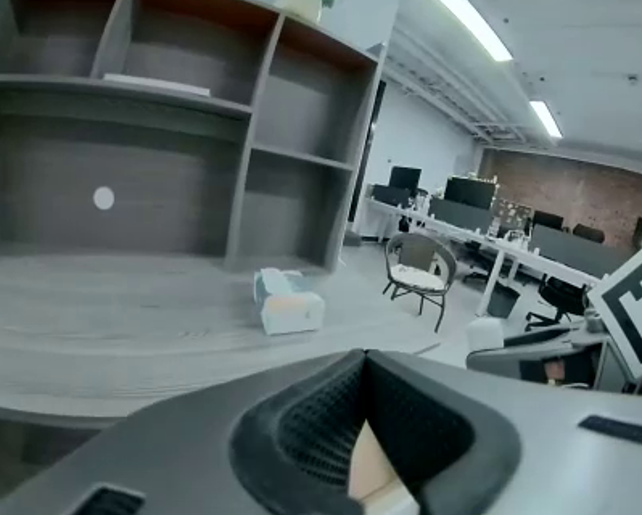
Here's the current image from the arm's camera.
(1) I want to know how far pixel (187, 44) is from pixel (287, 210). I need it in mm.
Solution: Close to 460 mm.
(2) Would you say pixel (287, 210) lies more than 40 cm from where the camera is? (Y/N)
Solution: Y.
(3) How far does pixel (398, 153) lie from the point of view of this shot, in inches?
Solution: Around 144.3 in.
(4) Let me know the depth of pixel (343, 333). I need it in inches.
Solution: 15.4 in from the camera.
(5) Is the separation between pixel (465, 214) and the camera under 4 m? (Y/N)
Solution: Y.
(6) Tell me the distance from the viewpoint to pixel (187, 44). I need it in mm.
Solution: Estimated at 386 mm.
